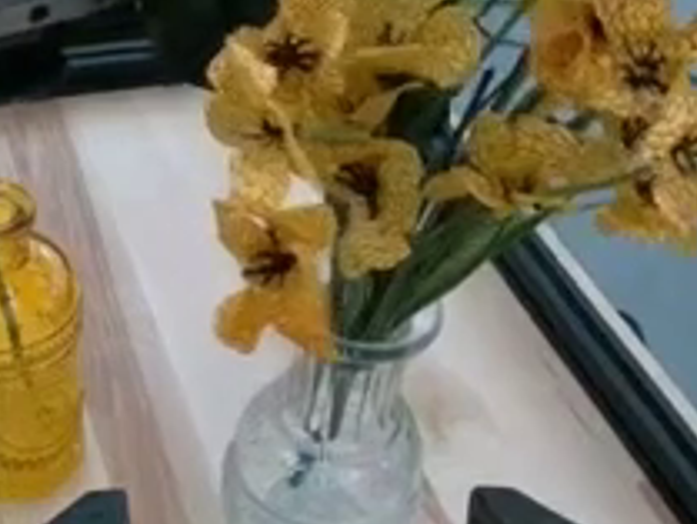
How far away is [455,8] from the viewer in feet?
0.734

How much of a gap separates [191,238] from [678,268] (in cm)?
174.9

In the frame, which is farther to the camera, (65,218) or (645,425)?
(65,218)

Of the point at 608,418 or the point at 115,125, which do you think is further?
the point at 115,125

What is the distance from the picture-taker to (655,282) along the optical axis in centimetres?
212.6

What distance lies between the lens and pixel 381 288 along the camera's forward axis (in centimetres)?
31.1

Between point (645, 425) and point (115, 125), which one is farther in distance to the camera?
point (115, 125)

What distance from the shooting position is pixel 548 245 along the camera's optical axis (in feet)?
1.922

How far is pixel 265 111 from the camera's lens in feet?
0.685

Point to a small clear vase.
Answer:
(318, 468)

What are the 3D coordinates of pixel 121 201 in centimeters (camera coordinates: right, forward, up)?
(-12.6, 59.0, 3.3)

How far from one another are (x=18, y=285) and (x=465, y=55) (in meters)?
0.216

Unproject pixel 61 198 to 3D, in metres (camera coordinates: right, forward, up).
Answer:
(-0.159, 0.586, 0.035)

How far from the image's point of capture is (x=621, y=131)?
0.712 feet

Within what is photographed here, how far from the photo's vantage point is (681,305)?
2083 millimetres

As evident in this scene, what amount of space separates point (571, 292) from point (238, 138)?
36.5cm

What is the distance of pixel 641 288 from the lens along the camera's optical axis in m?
2.102

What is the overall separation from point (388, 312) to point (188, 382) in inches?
7.95
